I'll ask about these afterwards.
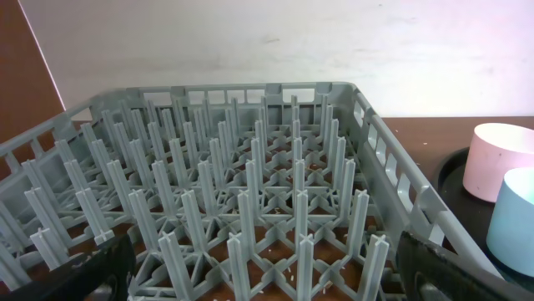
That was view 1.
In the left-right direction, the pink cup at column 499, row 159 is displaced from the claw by twenty-seven centimetres to the right.
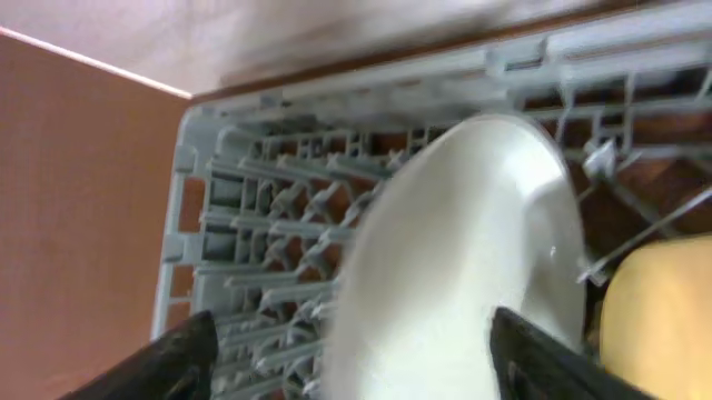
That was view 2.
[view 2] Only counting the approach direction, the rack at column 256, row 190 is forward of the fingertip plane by thirty-one centimetres.
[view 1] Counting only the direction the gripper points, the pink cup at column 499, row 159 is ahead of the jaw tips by twenty-one centimetres.
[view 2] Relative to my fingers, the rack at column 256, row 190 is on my left.
